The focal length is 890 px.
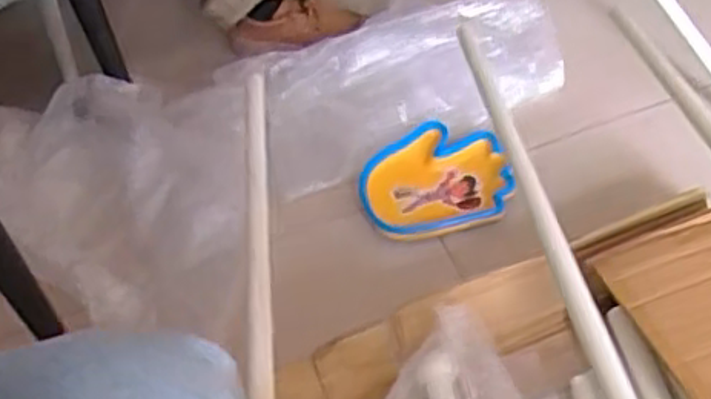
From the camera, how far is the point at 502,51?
1198 mm

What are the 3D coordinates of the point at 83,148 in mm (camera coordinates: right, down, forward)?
(-311, -60, 1060)

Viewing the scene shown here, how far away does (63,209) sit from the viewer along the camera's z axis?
3.436 ft

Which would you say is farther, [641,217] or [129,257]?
[129,257]

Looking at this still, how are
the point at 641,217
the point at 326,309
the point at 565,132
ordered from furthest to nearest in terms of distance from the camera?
the point at 565,132 > the point at 326,309 > the point at 641,217

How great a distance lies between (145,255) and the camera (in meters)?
1.010

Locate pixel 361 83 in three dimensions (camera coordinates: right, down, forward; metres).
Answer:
(0.009, -0.152, 1.170)

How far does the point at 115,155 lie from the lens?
41.56 inches

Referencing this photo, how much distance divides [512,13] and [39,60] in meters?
0.716

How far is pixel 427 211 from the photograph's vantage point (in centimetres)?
104.9

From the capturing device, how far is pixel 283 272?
104.4cm

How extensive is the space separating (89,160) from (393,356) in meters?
0.435

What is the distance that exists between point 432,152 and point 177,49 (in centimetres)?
47.5

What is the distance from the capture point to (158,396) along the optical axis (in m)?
0.359

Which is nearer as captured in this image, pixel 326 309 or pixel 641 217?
pixel 641 217

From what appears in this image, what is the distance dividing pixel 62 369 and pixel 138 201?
699 mm

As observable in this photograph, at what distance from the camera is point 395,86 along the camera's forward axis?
1144 mm

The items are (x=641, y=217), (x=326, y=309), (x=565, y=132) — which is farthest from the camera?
(x=565, y=132)

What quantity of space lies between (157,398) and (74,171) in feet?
2.483

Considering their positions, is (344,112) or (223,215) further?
(344,112)

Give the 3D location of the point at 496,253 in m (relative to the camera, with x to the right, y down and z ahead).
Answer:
(0.155, 0.060, 0.970)

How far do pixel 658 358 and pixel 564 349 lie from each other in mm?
150

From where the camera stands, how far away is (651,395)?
781 millimetres
